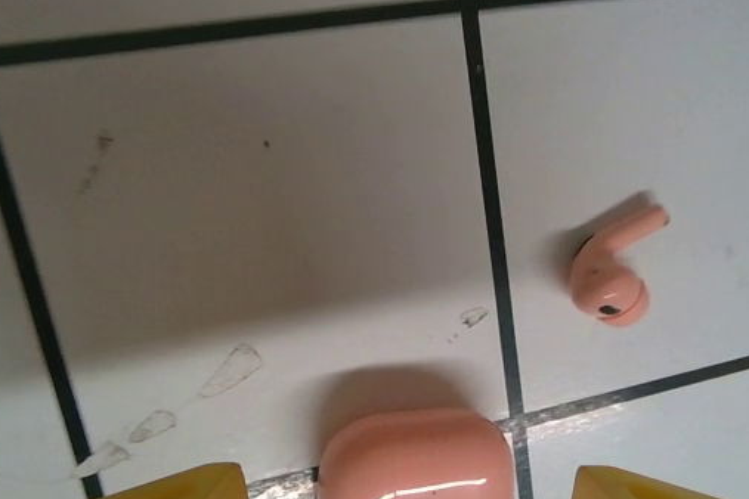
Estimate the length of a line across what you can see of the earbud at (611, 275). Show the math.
Actual span ~ 2.6 cm
Edge pixels: (601, 320), (626, 217)
Apparent span = sqrt((626 - 601)**2 + (320 - 217)**2) = 106 px
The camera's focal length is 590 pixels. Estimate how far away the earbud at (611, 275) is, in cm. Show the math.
Distance = focal length * actual span / apparent span = 590 * 2.6 / 106 = 14.5 cm
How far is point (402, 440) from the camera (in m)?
0.124
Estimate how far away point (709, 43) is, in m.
0.141
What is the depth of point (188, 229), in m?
0.122
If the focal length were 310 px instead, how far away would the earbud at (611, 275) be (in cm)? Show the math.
Distance = focal length * actual span / apparent span = 310 * 2.6 / 106 = 7.6 cm
